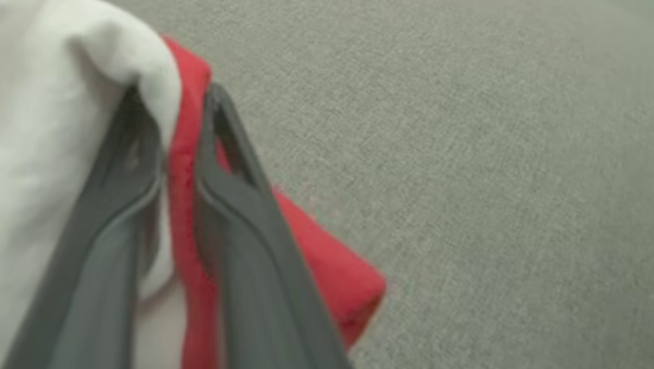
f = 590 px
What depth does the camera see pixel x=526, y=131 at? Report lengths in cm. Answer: 34.3 cm.
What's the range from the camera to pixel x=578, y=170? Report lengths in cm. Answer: 33.4 cm.
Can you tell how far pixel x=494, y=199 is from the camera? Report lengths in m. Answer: 0.298 m.
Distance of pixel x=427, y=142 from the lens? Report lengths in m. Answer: 0.312 m.
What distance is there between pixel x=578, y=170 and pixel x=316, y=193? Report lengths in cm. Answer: 14.5 cm.
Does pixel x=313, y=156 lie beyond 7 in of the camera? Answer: Yes.
